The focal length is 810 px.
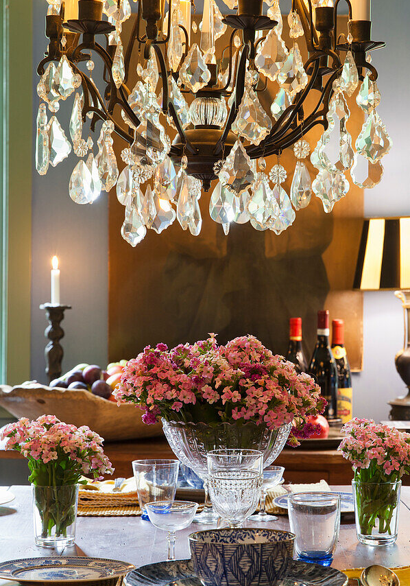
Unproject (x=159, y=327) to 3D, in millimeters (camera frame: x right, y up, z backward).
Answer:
(-157, -119, -2787)

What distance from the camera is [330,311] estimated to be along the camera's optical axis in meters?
2.78

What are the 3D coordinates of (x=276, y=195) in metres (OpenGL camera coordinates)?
(0.14, 0.20, -1.63)

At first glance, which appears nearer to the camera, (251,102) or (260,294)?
(251,102)

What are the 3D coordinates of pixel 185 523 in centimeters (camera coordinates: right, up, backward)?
(-3, -34, -121)

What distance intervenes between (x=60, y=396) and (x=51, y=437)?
821 mm

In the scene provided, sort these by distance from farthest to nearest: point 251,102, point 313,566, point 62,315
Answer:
point 62,315
point 251,102
point 313,566

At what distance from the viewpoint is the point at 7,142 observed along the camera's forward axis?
2.82m

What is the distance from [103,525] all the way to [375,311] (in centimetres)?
158

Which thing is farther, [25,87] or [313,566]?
[25,87]

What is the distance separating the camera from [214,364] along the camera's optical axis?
1.40 m

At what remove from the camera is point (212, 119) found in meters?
1.60

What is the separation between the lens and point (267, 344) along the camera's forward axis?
2.78 m

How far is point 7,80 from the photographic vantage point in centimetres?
282

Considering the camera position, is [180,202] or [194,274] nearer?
[180,202]

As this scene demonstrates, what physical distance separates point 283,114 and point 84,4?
1.51 ft

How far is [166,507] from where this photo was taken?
1195 mm

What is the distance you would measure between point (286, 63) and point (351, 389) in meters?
1.42

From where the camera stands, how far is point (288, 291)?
2.78 m

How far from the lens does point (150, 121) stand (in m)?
1.27

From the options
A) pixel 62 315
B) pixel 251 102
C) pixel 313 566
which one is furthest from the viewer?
pixel 62 315

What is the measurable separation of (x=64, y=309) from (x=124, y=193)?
4.01 ft

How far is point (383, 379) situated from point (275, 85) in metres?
1.11
